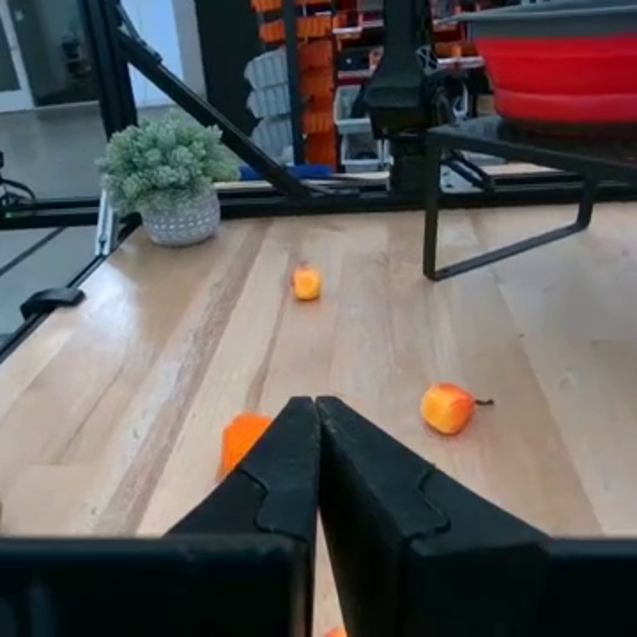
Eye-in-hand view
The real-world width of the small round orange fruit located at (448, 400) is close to three centimetres.
